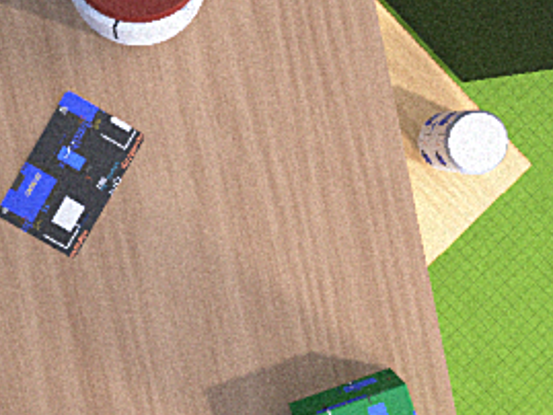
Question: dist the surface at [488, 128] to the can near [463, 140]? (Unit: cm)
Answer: 3.1 centimeters.

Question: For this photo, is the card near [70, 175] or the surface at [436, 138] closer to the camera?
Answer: The card near [70, 175].

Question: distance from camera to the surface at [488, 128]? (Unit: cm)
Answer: 110.4 centimeters.

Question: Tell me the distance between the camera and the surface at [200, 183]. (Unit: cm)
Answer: 57.2 centimeters.

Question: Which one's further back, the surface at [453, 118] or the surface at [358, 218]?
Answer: The surface at [453, 118].

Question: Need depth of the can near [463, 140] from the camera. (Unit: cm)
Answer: 110.1 centimeters.

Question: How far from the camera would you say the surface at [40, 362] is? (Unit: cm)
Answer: 56.6 centimeters.

